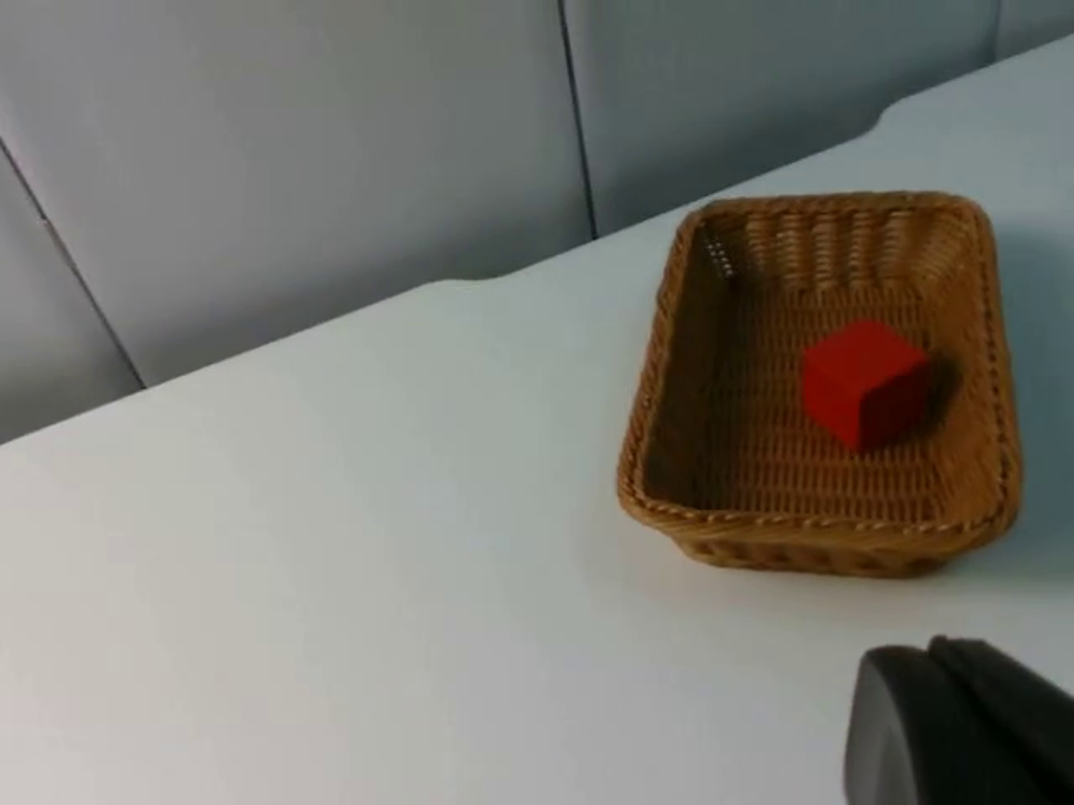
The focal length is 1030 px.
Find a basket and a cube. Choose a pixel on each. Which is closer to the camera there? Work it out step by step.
Basket: pixel (673, 319), depth ≈ 64.1 cm
Cube: pixel (860, 381), depth ≈ 57.9 cm
Compare the depths: 57.9 < 64.1
Closer: cube
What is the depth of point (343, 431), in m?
0.715
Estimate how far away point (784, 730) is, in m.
0.497
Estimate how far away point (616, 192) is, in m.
0.883
